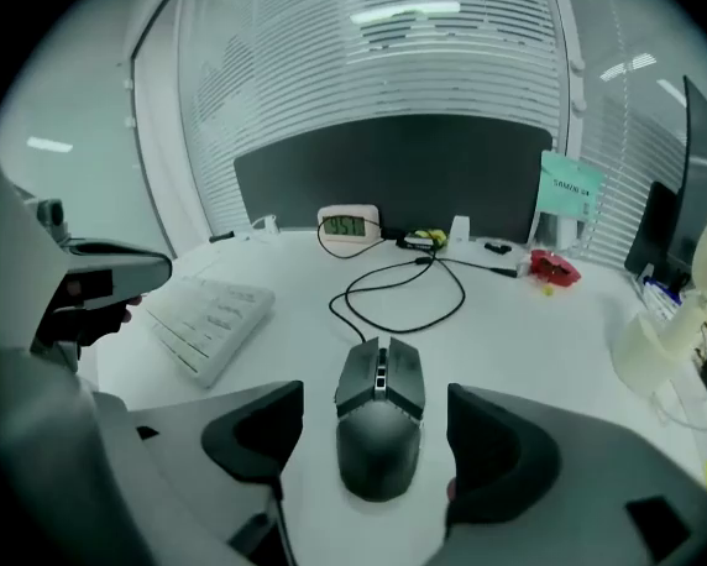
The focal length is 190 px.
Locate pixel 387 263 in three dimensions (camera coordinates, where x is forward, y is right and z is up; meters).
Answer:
(0.331, 0.061, 0.035)

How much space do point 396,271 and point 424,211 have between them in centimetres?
17.5

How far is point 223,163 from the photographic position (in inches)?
23.15

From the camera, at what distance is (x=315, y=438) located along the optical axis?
0.422ft

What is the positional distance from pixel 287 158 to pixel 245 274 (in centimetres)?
31.7

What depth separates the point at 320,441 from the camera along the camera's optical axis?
0.13 m

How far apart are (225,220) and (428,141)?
2.789 ft

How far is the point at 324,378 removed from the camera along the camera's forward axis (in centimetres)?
17.4

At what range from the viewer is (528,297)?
0.21 meters

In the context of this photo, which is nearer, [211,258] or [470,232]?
[470,232]

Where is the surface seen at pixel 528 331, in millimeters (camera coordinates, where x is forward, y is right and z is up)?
(167, 211, -59)

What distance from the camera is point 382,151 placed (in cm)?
34.4

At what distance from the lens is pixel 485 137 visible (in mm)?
249

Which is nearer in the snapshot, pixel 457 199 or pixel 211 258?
pixel 457 199

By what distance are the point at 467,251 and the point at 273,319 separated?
367mm

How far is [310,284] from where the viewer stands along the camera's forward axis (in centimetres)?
31.1

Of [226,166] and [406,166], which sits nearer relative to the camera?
[406,166]

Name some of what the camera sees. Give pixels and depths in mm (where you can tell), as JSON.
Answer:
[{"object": "dark wired computer mouse", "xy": [381, 425]}, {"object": "white keyboard", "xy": [210, 314], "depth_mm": 238}]
